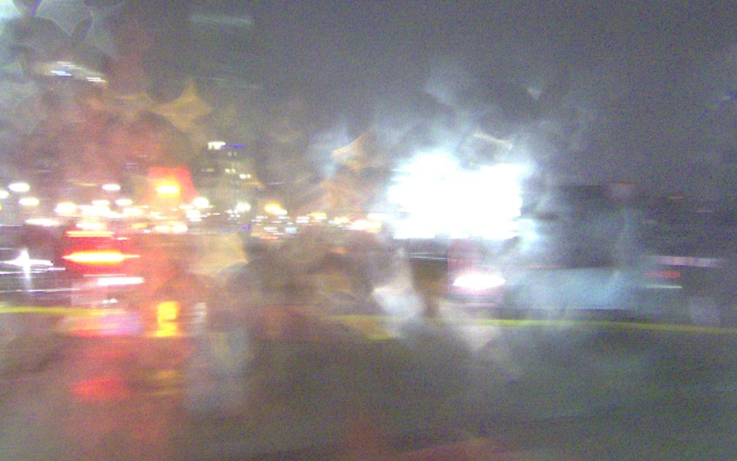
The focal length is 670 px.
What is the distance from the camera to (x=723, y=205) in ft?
141

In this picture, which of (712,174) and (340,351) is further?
(712,174)

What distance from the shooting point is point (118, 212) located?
29.7 meters

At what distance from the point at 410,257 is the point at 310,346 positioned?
10.6 metres

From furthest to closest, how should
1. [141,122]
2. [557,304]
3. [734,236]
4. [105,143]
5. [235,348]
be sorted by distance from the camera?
[141,122], [105,143], [734,236], [557,304], [235,348]

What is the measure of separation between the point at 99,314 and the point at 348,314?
417cm

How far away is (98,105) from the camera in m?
53.0

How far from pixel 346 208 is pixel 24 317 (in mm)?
9792

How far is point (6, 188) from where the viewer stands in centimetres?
3769

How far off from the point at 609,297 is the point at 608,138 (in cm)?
762

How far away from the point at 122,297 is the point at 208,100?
28.9ft

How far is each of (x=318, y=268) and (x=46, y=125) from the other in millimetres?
34685

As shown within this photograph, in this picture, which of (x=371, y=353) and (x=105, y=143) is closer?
(x=371, y=353)

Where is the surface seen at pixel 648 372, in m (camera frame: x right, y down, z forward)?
(2.62, 1.30, 6.78)

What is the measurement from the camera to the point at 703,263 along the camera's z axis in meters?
43.4

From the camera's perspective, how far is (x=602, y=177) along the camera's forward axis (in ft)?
65.1

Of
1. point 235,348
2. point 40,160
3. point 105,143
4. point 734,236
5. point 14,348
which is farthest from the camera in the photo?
point 105,143

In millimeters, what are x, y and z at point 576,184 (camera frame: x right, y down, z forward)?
(5791, -1243, 20099)

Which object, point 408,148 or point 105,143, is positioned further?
point 105,143

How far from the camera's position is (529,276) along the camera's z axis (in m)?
13.3

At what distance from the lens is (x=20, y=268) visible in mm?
12086

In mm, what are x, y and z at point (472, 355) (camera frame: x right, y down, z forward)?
(1125, 1328, 7609)

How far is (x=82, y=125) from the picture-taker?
4220cm
